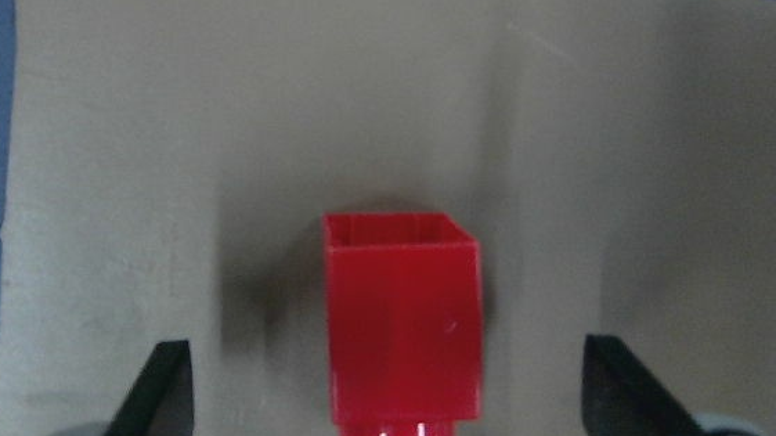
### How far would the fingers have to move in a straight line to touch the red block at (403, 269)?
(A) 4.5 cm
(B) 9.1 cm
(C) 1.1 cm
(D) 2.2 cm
(A)

